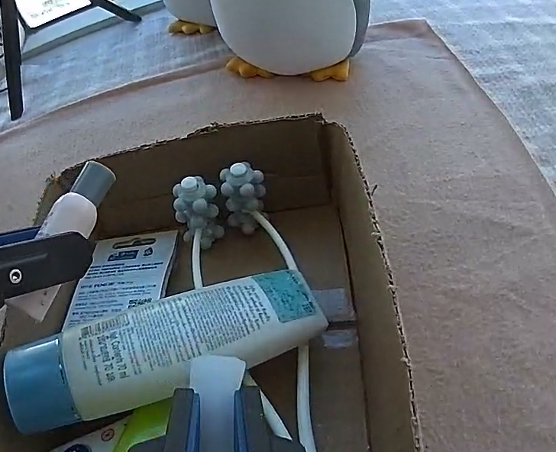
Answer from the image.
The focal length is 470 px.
Need to know the nearer one: the point at 464,148 or the point at 92,16.
the point at 464,148
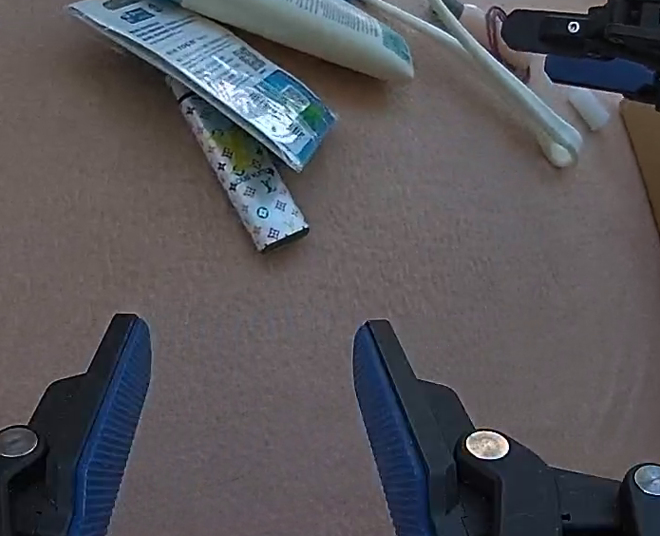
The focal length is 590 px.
Need to know the nearer one: the point at 580,306 or the point at 254,78.
the point at 254,78
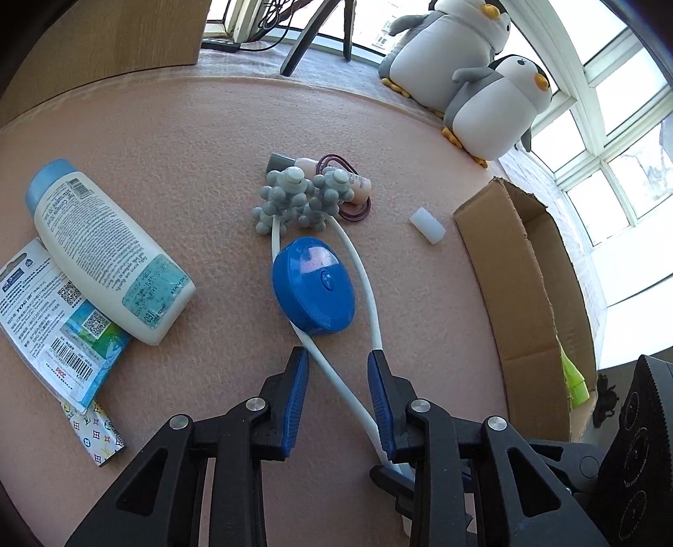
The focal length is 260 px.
Need to know the nearer one: the point at 240,88 or the point at 323,340.
the point at 323,340
